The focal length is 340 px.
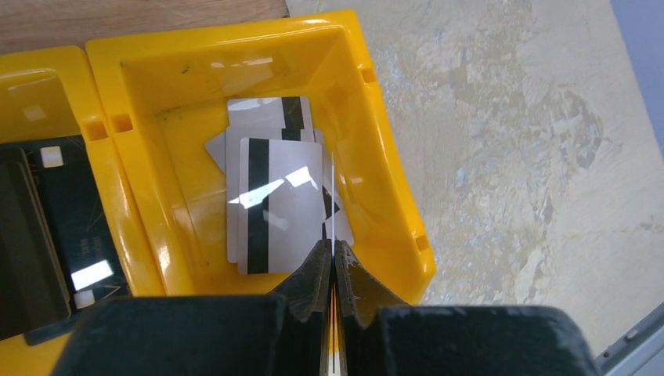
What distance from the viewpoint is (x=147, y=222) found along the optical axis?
133 mm

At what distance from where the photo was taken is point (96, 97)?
0.428 feet

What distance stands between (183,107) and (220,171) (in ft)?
0.147

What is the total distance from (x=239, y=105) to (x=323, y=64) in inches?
2.40

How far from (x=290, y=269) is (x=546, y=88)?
0.924 ft

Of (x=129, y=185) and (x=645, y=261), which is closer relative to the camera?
(x=129, y=185)

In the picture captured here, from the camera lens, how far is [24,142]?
17.8 centimetres

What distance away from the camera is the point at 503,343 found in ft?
0.101

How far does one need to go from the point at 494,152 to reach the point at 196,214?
0.783 feet

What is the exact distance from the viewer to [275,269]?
0.216m

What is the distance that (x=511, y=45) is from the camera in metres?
0.301

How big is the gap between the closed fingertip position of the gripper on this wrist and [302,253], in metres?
0.079

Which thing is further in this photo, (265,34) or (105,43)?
(265,34)

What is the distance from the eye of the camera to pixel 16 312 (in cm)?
17.1

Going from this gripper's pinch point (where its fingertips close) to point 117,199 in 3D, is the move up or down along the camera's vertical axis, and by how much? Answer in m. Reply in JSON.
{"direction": "up", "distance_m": 0.024}

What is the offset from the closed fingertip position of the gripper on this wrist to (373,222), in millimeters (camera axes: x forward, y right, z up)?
(57, 23, 8)

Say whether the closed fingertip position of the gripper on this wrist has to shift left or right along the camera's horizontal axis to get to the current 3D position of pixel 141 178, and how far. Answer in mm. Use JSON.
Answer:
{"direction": "left", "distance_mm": 76}

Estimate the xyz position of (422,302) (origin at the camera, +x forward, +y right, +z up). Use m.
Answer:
(0.259, 0.064, -0.084)

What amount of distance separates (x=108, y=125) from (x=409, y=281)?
157mm

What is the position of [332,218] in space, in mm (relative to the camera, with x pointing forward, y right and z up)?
(231, -4, -18)

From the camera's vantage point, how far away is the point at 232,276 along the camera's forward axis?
0.694 feet

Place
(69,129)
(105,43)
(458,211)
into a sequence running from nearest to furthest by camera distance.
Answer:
1. (105,43)
2. (69,129)
3. (458,211)

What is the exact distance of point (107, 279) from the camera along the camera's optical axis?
0.611ft

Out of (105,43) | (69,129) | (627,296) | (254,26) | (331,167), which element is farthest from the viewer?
(627,296)

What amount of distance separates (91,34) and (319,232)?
0.176 meters

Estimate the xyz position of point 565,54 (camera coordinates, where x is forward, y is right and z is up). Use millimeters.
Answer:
(322, 218, 132)

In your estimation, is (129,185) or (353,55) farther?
(353,55)
